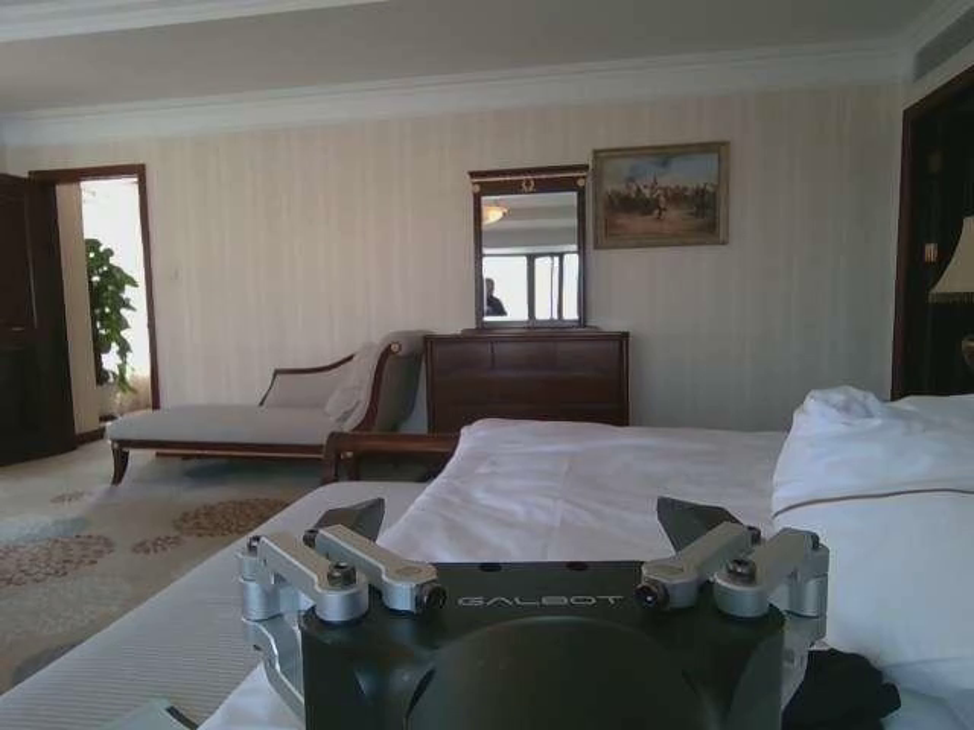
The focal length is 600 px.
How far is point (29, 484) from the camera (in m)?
3.537
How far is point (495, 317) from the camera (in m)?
3.802
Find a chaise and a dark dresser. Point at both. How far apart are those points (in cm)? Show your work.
Chaise: pixel (362, 391), depth ≈ 332.3 cm
Dark dresser: pixel (484, 373), depth ≈ 339.9 cm
Gap in the image plane ≈ 68.1 cm
Depth gap = 339.9 − 332.3 = 7.6 cm
Total distance = √(gap in the image plane² + depth gap²) = √(68.1² + 7.6²) = 68.5 cm
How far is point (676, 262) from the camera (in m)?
3.631
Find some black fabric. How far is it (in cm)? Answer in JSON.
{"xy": [843, 692], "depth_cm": 49.4}
